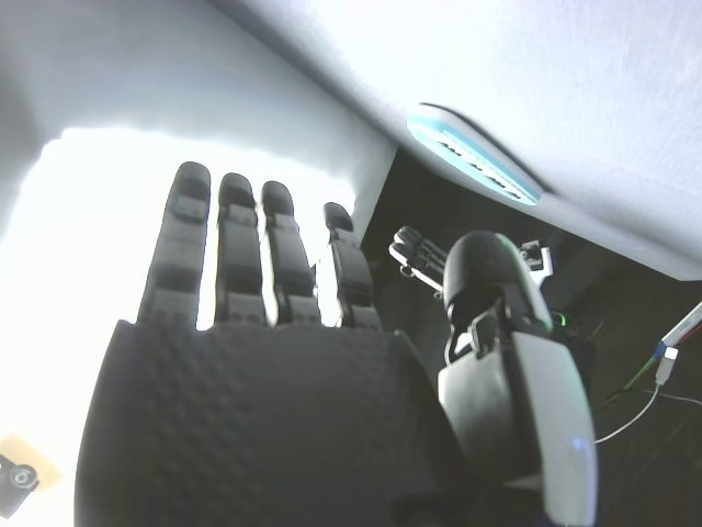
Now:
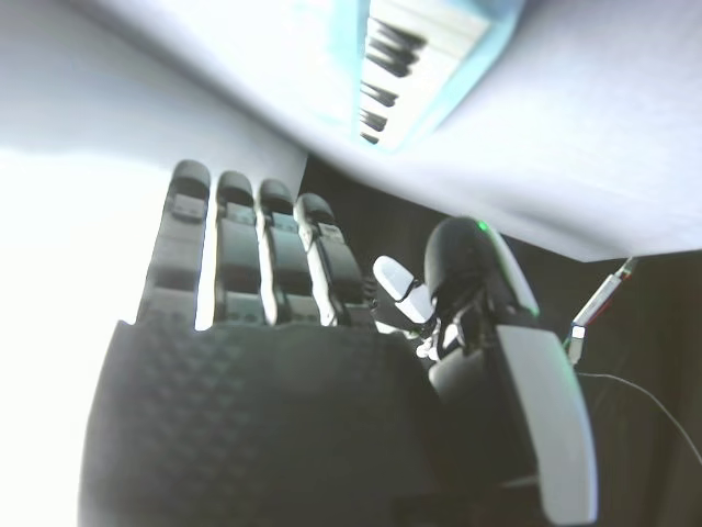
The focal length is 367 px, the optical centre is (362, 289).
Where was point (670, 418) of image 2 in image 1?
out of view
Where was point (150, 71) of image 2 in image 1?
[278, 69]
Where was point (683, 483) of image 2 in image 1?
out of view
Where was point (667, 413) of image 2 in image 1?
out of view
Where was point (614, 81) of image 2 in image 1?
out of view
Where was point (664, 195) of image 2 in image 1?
out of view
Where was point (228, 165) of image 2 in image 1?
[329, 157]
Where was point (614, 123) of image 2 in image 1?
out of view
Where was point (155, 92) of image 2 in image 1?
[279, 88]
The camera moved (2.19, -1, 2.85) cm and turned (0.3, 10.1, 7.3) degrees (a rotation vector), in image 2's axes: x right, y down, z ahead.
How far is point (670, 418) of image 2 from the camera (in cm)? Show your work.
In image 1: out of view, so can't triangulate
Depth ≈ 80.7 cm
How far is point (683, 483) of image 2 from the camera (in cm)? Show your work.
In image 1: out of view, so can't triangulate
Depth ≈ 80.1 cm
